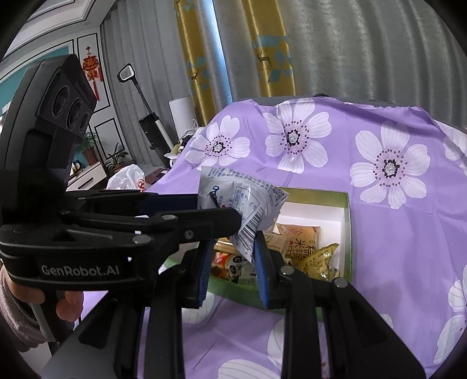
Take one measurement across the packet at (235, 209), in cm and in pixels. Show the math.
Real size ≈ 5.5 cm
Endpoints: (198, 189), (268, 227)
Size in the image = sqrt((268 - 198)^2 + (227 - 189)^2) = 80 px
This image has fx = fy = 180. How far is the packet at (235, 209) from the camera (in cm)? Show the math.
Depth = focal length * real size / size in the image = 180 * 5.5 / 80 = 12.4 cm
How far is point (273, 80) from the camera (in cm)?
79.5
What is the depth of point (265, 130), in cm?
54.0
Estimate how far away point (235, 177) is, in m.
0.119
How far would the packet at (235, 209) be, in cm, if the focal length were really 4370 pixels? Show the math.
Depth = focal length * real size / size in the image = 4370 * 5.5 / 80 = 300.4 cm
